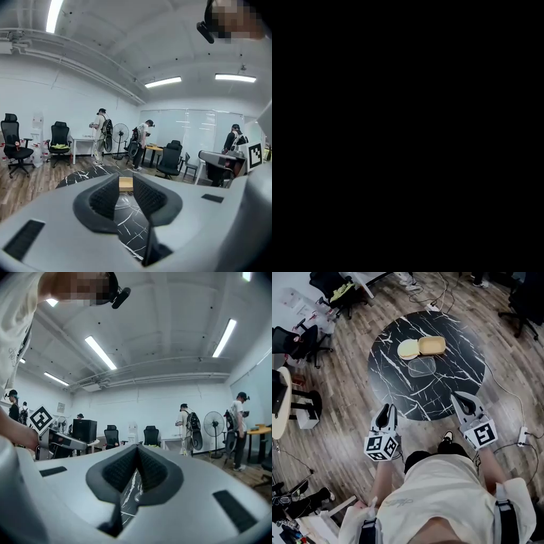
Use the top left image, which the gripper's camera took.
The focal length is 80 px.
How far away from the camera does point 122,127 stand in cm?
302.1

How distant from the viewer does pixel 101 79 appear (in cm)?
202.9

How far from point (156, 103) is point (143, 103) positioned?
2.204ft

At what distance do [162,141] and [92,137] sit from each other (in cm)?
265.2

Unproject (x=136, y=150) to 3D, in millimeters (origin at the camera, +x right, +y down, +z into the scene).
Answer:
(11, 396, 2236)

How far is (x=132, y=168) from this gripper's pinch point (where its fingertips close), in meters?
2.471

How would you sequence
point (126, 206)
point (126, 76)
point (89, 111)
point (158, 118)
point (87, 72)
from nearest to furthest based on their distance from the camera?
point (126, 206) < point (87, 72) < point (89, 111) < point (126, 76) < point (158, 118)

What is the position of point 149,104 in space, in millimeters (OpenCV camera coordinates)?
(645, -1491, 3733)

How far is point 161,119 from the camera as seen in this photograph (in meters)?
3.348

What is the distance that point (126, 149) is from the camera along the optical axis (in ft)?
10.420

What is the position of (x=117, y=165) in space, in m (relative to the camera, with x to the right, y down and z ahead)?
(-0.576, 0.931, 2.373)

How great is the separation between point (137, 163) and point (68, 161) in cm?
199.6

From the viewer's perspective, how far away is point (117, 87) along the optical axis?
8.315ft

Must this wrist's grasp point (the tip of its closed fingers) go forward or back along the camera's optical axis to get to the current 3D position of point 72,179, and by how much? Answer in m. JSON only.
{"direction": "forward", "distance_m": 0.310}

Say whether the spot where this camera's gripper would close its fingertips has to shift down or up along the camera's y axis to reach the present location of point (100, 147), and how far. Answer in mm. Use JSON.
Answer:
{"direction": "down", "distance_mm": 233}

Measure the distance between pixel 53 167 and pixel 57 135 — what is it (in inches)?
33.58

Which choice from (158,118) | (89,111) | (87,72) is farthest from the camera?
(158,118)

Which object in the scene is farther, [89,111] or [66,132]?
[89,111]

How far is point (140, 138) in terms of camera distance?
2237 mm

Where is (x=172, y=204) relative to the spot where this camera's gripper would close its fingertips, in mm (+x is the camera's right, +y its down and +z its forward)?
(40, 3, -57)

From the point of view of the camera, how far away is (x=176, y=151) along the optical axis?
2.105 m

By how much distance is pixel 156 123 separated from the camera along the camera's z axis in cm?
344.4

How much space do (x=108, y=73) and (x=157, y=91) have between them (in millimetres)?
2316

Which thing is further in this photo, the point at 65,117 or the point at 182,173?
the point at 182,173

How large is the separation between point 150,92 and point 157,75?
103.1 centimetres

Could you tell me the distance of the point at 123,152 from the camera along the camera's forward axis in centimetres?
374.0
